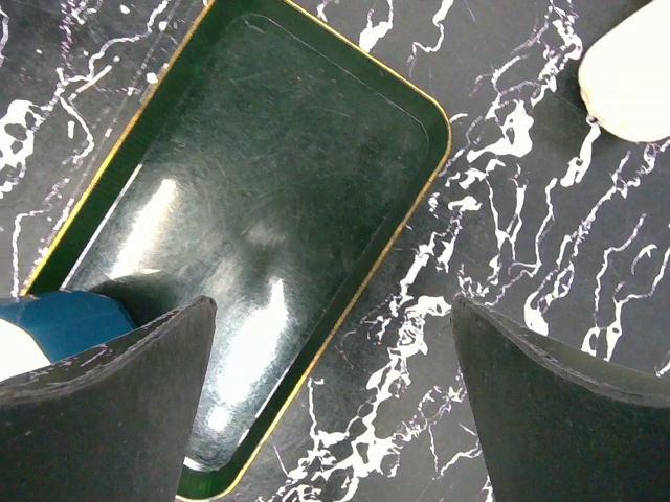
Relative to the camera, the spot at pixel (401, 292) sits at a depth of 29.7 cm.
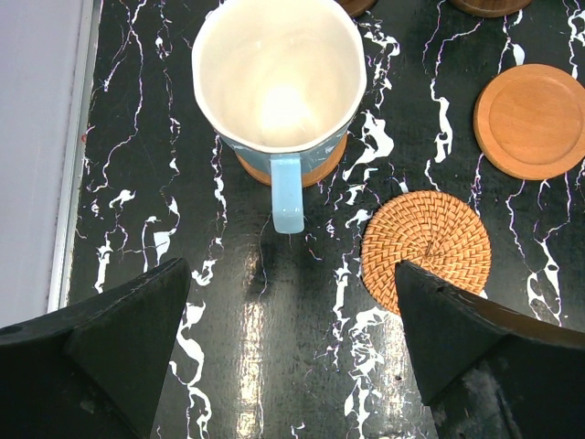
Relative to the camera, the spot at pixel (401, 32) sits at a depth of 28.6 cm.
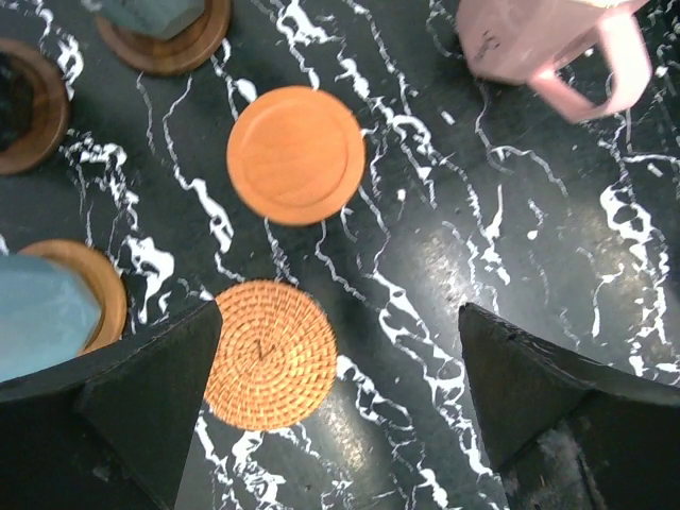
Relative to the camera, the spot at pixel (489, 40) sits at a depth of 22.0 cm.
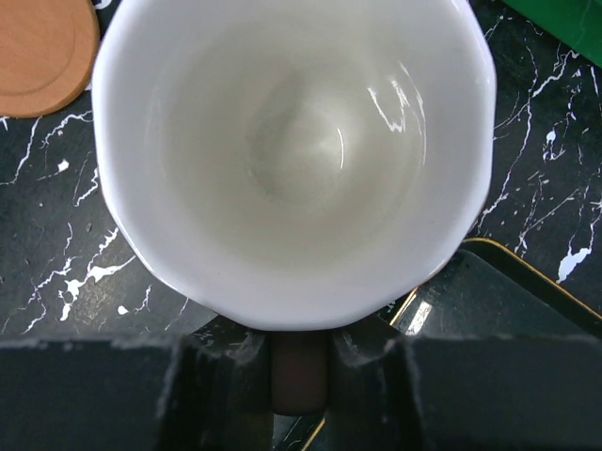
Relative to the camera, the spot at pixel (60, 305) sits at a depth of 21.7 cm.
